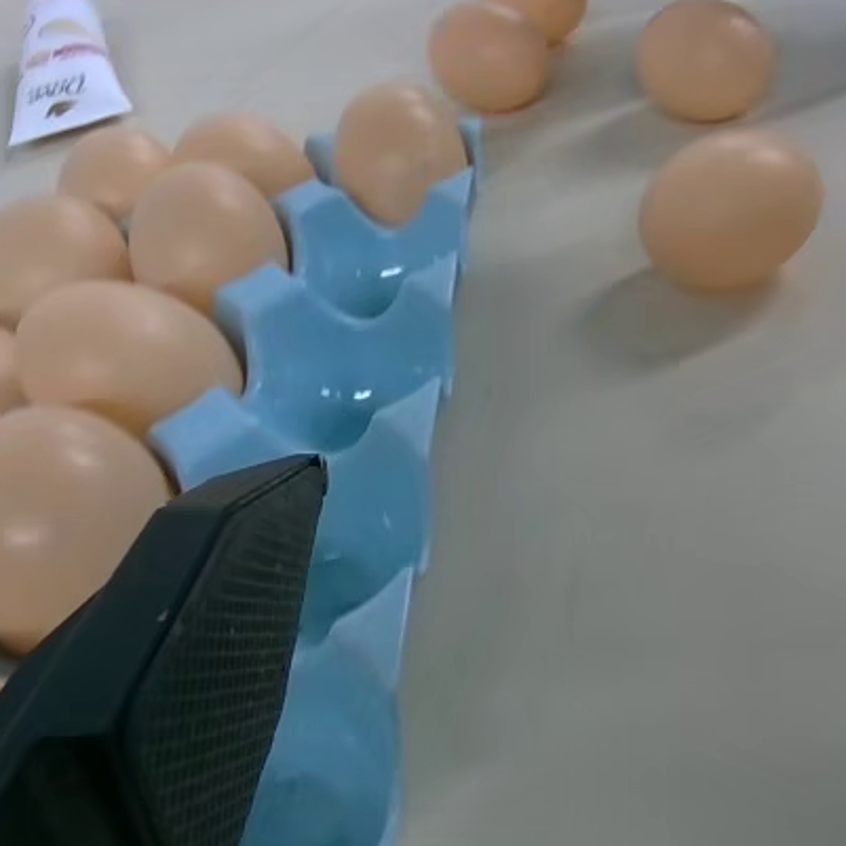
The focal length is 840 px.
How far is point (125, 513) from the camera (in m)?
0.154
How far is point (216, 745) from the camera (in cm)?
7.0
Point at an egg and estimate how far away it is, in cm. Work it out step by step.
Position in the image: (728, 209)
Edges: (667, 276), (789, 144)
Apparent span = sqrt((789 - 667)^2 + (276 - 144)^2) = 180 px
Real span ≈ 4.5 cm
Depth = focal length * real span / apparent span = 840 * 4.5 / 180 = 21.0 cm
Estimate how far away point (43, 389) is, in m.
0.179
